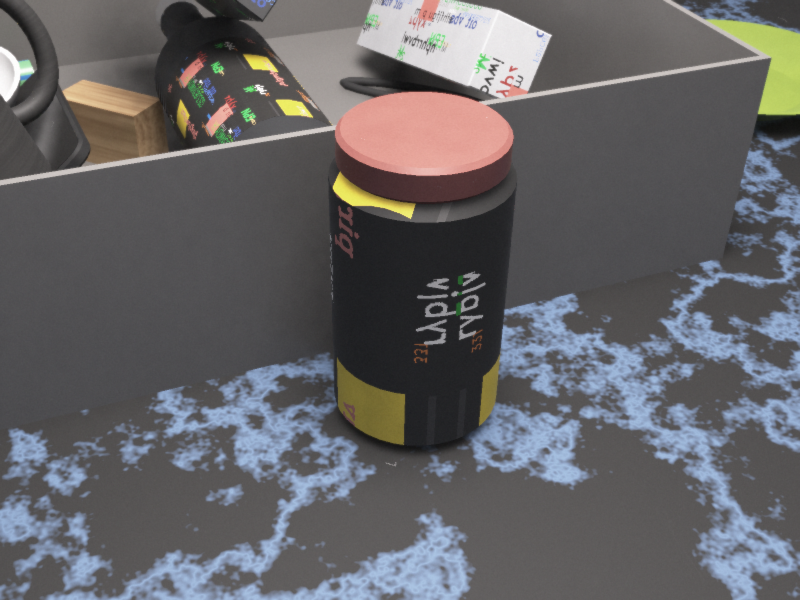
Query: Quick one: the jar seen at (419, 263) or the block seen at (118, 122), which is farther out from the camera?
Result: The block.
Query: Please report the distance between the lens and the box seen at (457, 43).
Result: 625 mm.
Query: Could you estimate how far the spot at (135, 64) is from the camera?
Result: 772 mm.
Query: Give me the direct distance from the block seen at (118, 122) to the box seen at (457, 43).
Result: 214 mm.
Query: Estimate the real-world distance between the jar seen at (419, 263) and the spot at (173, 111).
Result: 253 mm.
